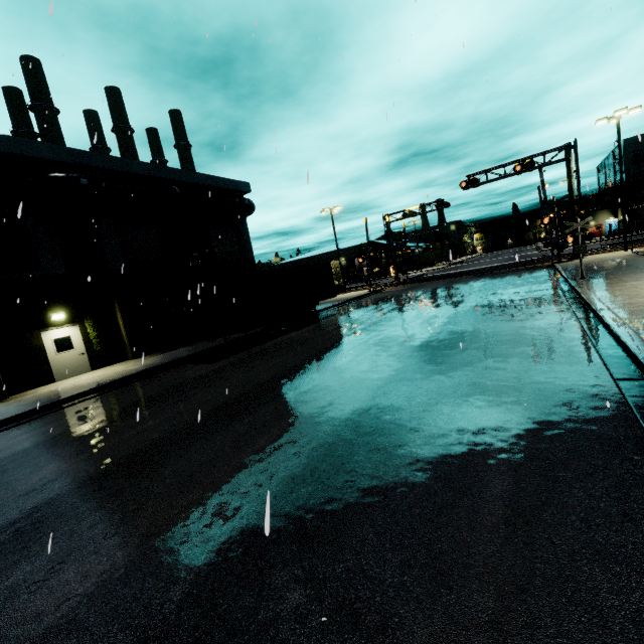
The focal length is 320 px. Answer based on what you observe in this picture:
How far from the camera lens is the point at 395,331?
1302cm

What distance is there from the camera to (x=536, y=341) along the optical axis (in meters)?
8.44

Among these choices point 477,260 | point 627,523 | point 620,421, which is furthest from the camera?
point 477,260

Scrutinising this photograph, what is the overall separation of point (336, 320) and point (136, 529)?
15.9 metres

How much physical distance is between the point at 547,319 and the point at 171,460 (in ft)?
37.1

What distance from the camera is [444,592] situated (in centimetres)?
264

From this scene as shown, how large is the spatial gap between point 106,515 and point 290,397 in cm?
407

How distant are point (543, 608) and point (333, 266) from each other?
3878 cm

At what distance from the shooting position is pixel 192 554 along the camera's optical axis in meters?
3.54

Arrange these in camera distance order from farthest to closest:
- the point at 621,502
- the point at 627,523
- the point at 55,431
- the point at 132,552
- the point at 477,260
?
the point at 477,260 → the point at 55,431 → the point at 132,552 → the point at 621,502 → the point at 627,523

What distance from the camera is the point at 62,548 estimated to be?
4.04 m

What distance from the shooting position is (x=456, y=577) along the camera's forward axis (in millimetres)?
2744

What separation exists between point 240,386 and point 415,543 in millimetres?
7176

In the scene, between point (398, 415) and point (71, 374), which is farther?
point (71, 374)

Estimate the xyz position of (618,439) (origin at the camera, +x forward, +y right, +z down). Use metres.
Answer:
(4.07, 3.75, 1.48)

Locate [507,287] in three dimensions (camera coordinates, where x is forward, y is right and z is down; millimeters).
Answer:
(19438, 11207, -2096)

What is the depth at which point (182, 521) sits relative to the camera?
4.11 m

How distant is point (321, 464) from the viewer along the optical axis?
188 inches

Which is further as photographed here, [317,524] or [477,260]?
[477,260]

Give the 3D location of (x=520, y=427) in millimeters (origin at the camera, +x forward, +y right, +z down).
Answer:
(4746, 2929, 1550)

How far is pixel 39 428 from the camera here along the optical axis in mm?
9273

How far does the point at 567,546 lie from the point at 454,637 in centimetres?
133

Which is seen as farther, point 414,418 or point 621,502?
point 414,418
